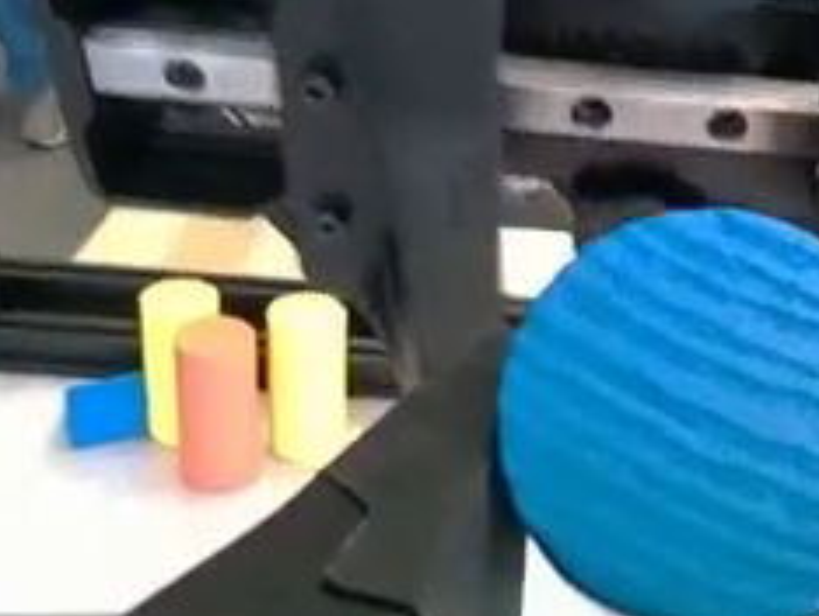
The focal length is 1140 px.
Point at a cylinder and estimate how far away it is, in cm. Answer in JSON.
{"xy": [215, 362], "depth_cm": 41.1}
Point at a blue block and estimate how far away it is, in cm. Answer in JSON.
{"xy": [712, 383], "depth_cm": 7.8}
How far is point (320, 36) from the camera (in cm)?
15.1
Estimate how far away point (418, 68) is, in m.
0.15
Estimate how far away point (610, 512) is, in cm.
7.6
